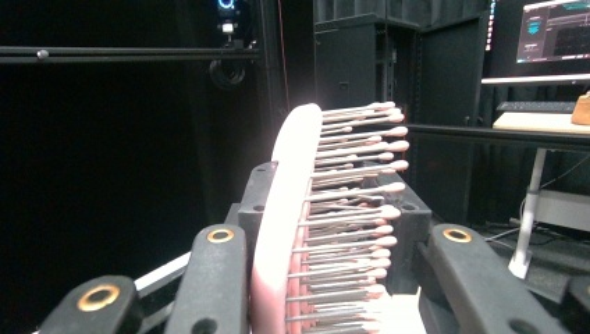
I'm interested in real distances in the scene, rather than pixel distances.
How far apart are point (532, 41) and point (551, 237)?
1.10 metres

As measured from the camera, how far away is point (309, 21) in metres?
1.31

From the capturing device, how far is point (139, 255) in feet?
3.73

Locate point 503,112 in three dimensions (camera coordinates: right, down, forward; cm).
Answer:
(80.2, -21.1, 115.4)

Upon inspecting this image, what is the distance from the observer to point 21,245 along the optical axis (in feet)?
2.83

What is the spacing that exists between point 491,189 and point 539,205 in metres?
0.38

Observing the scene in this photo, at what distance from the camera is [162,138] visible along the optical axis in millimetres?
1119

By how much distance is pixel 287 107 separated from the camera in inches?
54.17

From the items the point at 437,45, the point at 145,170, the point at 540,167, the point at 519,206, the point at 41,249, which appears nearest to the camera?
the point at 41,249

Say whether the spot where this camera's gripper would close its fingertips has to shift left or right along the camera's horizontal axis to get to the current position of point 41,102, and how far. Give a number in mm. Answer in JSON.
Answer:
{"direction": "left", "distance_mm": 712}

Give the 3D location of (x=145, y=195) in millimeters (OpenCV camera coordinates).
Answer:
(-548, 105, 1111)

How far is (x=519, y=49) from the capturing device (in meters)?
1.20

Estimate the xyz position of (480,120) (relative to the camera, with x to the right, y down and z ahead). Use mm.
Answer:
(842, -211, 1358)

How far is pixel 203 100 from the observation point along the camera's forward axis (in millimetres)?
1217

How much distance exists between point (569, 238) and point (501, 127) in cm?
116.9

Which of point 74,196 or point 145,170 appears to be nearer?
point 74,196

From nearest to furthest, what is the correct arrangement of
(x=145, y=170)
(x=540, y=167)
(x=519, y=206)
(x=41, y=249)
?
(x=41, y=249) → (x=145, y=170) → (x=540, y=167) → (x=519, y=206)

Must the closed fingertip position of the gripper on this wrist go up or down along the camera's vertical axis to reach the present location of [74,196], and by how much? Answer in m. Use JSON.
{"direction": "down", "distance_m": 0.087}

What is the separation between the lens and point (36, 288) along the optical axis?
0.91 meters

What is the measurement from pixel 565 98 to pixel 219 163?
5.062 feet

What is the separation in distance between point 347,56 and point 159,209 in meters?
1.04

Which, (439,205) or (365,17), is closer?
(365,17)

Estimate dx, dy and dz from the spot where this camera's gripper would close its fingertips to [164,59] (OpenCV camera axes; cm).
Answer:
(-43.3, -36.0, 87.5)

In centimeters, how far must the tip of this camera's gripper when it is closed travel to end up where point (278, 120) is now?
127.3

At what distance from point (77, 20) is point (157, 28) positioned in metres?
0.23

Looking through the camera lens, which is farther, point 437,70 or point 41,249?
point 437,70

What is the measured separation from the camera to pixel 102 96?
94.5 centimetres
